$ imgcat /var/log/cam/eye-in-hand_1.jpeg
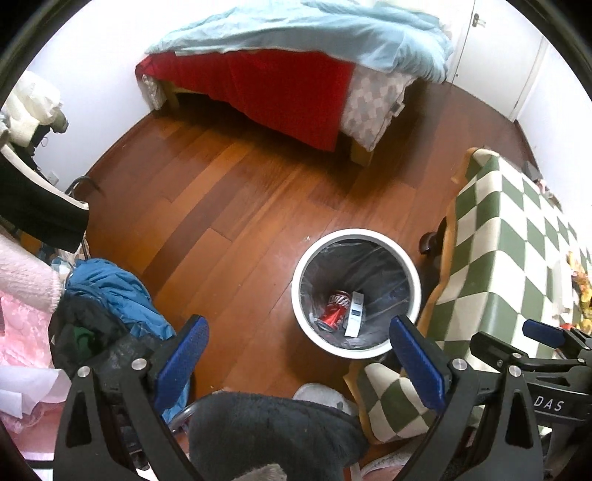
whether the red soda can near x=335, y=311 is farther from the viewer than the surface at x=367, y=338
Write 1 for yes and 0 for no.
1
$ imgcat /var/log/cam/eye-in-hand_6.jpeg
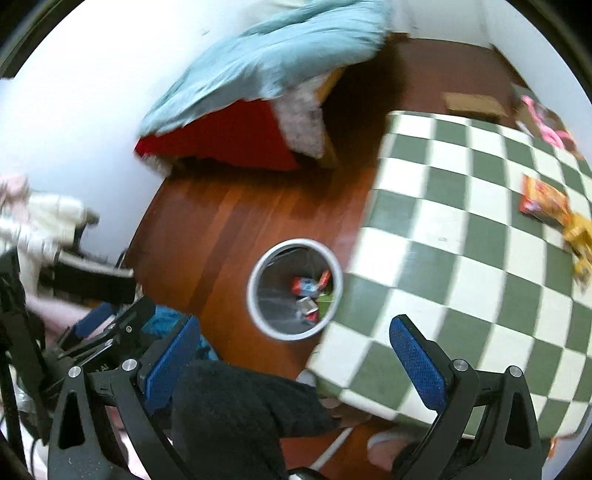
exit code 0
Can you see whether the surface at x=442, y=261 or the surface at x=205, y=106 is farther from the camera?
the surface at x=205, y=106
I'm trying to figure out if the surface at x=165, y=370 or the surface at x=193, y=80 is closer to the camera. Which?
the surface at x=165, y=370
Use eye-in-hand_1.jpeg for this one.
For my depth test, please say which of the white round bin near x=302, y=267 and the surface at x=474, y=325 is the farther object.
the white round bin near x=302, y=267
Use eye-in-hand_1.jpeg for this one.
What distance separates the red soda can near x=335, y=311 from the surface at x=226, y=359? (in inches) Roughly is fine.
14 in
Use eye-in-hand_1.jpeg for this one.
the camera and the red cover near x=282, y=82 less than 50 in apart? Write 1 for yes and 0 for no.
1
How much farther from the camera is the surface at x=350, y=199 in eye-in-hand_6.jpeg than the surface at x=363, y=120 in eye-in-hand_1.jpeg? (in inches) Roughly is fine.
10 in
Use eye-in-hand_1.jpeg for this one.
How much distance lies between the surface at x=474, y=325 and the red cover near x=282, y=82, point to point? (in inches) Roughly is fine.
34 in
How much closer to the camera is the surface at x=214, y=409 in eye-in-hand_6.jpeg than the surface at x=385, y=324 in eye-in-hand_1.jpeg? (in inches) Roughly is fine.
6 in
